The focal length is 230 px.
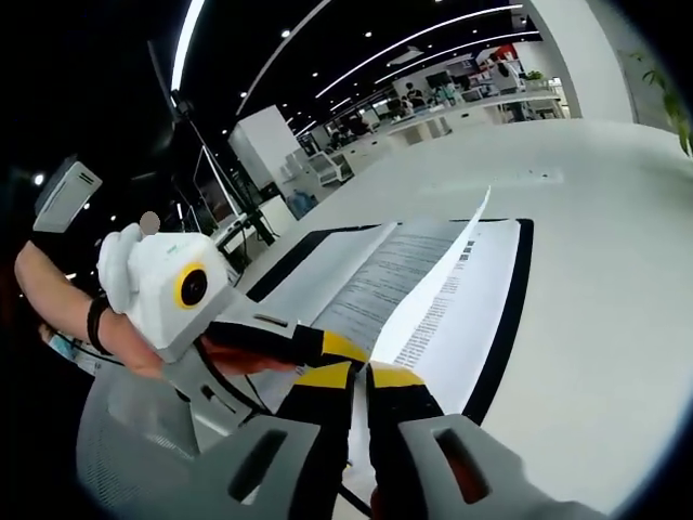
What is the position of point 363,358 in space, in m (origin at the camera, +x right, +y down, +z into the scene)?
(0.006, 0.071, 0.166)

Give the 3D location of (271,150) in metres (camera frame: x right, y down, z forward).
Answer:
(-1.682, -2.297, 3.942)

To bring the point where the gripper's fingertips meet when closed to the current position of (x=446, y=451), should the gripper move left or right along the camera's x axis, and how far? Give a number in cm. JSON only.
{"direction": "right", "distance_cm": 2.1}

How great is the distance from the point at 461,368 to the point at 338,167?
10.789ft

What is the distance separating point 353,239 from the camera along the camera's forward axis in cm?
39.2

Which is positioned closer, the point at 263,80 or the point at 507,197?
the point at 507,197

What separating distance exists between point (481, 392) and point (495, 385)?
0.011 m

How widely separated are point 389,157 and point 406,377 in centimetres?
100.3

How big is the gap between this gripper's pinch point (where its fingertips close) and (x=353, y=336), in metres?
0.083

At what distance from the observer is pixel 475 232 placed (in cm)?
24.2

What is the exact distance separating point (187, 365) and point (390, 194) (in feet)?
1.644

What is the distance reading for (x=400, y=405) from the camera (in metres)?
0.071

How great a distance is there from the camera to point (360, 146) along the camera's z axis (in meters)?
2.617

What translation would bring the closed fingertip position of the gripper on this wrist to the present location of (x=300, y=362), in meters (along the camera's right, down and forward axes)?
(-0.046, 0.013, 0.035)

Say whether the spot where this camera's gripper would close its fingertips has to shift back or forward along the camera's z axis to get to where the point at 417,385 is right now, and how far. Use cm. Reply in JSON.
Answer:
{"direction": "back", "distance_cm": 4.0}

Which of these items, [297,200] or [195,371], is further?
[297,200]

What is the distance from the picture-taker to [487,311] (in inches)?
6.26

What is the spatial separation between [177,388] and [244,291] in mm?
422

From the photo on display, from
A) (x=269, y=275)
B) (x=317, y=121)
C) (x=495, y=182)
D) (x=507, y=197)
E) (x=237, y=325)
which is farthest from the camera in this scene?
(x=317, y=121)

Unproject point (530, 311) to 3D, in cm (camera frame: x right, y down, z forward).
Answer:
(13.9, 3.7, 14.1)

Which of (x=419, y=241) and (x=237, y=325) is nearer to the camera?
(x=237, y=325)

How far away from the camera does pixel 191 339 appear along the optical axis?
0.113m

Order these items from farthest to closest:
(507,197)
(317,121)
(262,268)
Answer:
(317,121) → (262,268) → (507,197)

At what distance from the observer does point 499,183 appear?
31.1cm

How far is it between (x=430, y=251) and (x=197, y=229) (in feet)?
5.243

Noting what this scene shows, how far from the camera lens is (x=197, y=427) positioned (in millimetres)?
85

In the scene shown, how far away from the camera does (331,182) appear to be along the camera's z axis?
11.021 feet
